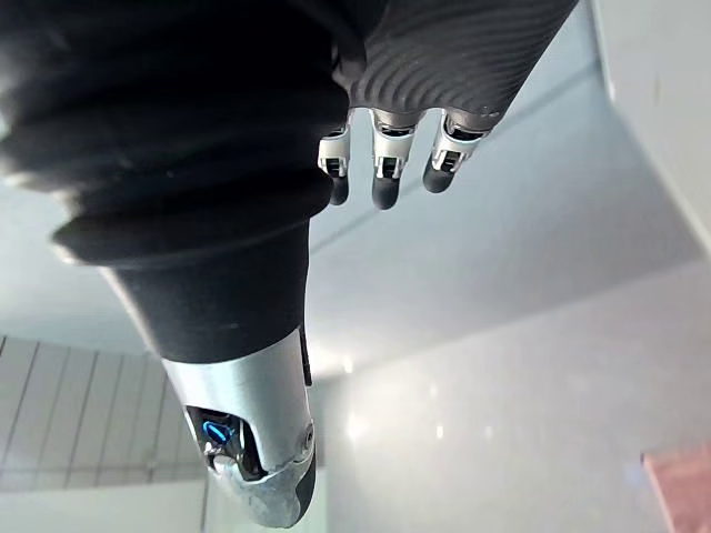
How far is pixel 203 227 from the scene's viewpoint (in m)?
0.05

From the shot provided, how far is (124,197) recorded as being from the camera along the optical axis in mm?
45

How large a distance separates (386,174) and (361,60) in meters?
0.12

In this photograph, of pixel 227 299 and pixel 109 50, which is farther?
pixel 227 299

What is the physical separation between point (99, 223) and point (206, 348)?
2.6cm

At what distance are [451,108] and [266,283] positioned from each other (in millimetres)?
75

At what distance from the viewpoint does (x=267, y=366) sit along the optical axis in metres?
0.07

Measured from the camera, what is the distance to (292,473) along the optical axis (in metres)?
0.08

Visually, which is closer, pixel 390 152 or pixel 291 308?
pixel 291 308

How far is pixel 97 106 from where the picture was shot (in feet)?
0.12

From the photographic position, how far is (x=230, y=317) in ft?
0.20

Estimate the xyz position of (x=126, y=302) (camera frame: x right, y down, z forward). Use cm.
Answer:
(-4.1, 0.4, 6.1)

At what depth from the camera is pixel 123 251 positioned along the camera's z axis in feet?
0.16

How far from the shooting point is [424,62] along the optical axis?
7.5cm

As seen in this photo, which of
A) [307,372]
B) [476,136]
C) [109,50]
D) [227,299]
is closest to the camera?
[109,50]

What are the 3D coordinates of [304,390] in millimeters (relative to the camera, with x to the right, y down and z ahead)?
(-10, 26, 78)

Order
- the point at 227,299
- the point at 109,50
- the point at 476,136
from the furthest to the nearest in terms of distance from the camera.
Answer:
the point at 476,136 > the point at 227,299 > the point at 109,50

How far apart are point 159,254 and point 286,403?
4.1cm

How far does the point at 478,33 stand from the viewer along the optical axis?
0.220ft

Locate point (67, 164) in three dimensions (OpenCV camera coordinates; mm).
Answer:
(-35, -14, 41)

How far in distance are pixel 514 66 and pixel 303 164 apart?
0.204 ft

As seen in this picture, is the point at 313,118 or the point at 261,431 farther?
the point at 261,431

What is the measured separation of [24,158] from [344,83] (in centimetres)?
4.9
